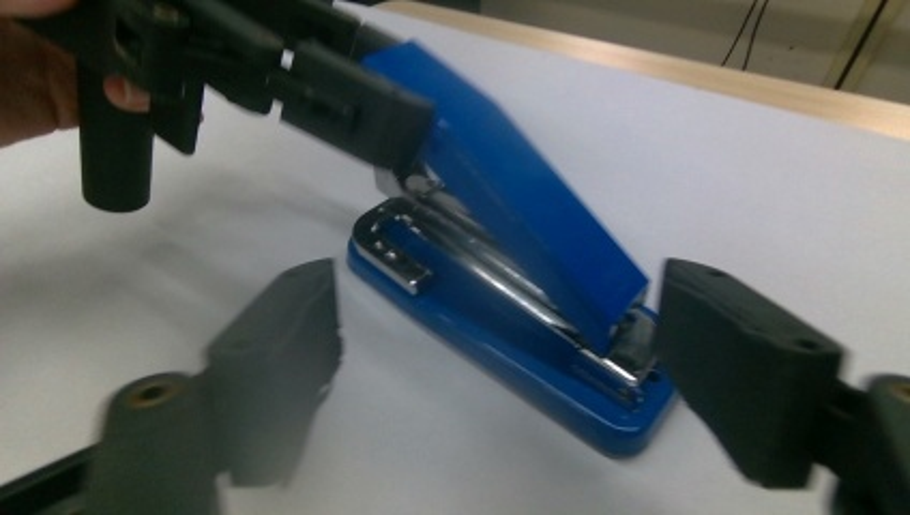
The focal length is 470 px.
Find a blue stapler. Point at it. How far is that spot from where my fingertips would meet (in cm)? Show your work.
Where the fingertips would meet: pixel (491, 284), depth ≈ 11.2 cm
Blue stapler: pixel (481, 249), depth ≈ 16.1 cm
Ahead = object depth − fingertip depth = 16.1 − 11.2 = 4.9 cm
Right of the fingertips ≈ 0.1 cm
Down from the fingertips ≈ -0.9 cm
Straight-line distance = √(ahead² + right² + down²) = √(4.9² + 0.1² + (-0.9)²) = 5.0 cm
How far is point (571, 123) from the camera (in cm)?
27.4
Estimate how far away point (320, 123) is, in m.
0.131
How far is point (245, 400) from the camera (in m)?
0.066
